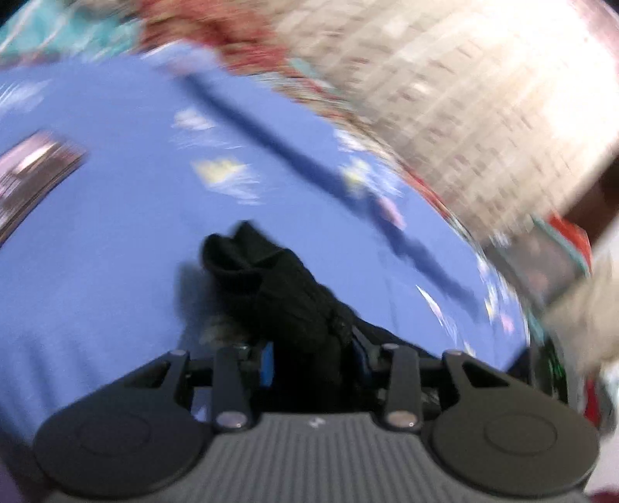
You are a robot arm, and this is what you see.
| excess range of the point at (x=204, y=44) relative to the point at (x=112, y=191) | 14 in |
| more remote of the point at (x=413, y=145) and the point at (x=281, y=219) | The point at (x=413, y=145) |
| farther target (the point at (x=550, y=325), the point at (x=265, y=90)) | The point at (x=550, y=325) |
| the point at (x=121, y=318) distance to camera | 6 in |
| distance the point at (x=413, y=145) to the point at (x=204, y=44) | 41 in |
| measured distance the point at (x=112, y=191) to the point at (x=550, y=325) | 50 in |
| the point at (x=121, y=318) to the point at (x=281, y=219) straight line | 10 in |
